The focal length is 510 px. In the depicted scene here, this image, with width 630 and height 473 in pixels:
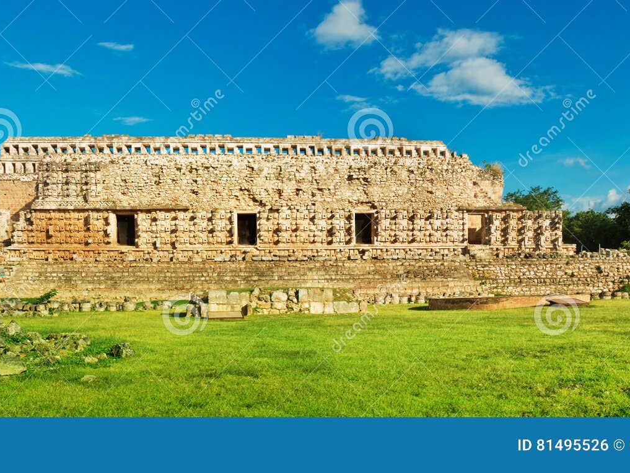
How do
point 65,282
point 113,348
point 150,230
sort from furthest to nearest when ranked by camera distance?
point 150,230, point 65,282, point 113,348

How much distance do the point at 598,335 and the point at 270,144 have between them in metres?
21.0

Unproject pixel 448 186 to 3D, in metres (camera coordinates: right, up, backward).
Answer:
(7.20, 2.74, -28.31)

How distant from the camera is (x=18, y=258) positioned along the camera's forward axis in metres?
19.1

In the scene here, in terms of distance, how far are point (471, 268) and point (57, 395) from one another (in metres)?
17.2

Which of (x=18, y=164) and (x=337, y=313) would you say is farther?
(x=18, y=164)

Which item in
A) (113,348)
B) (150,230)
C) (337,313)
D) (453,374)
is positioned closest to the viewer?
(453,374)

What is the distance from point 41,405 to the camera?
477 centimetres

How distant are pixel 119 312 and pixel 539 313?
11070 mm

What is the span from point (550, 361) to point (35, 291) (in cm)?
1687

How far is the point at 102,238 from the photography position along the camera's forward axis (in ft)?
72.0

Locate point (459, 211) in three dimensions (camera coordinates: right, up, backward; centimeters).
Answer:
(679, 118, -2465)

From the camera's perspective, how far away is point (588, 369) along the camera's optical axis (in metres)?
6.14

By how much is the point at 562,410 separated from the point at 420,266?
14892 mm

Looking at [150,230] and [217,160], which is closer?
[150,230]

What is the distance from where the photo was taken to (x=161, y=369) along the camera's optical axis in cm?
629

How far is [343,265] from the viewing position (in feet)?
62.2

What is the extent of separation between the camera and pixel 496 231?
82.0 ft

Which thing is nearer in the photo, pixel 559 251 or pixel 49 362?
pixel 49 362

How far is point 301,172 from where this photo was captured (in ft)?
89.0

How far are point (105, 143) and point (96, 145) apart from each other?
0.50m

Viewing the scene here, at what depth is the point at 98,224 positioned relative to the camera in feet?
71.8

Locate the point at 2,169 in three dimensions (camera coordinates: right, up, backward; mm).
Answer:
(-16416, 3522, -25559)
